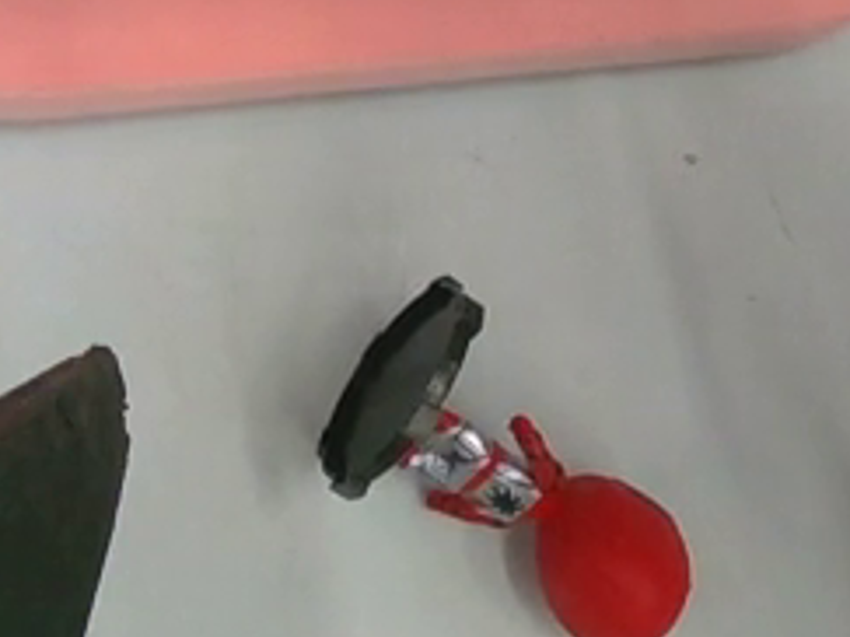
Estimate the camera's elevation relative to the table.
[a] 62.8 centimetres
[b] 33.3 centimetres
b
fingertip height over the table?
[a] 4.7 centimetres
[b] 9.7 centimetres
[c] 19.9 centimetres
c
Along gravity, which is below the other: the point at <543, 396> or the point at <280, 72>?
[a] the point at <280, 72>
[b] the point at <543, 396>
b
